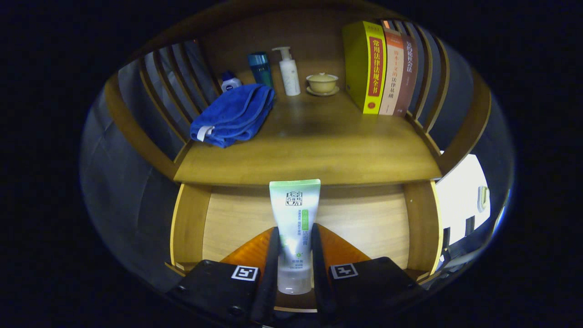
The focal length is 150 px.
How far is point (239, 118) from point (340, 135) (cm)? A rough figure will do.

My estimate is 20 cm.

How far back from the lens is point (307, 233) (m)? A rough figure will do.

I'd say 0.12 m.

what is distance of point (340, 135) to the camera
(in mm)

I'd estimate 263 mm.

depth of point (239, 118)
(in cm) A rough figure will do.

It's about 27 cm away.

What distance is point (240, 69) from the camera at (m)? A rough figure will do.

Depth: 0.34 m.

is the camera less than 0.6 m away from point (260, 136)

yes

